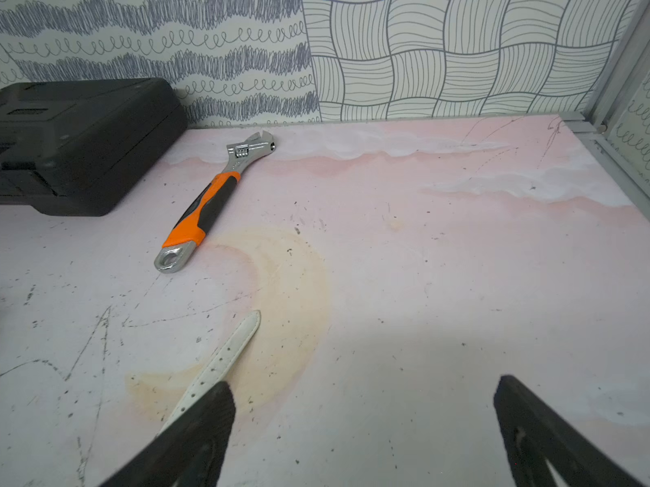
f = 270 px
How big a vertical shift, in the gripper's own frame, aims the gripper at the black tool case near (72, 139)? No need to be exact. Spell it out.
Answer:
up by fifty-one millimetres
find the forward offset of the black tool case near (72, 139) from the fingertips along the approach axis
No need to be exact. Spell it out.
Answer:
two hundred three millimetres
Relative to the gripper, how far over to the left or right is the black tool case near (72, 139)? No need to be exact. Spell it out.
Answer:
left by two hundred seventy-three millimetres
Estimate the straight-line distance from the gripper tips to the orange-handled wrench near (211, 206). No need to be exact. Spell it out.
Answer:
two hundred thirty-six millimetres
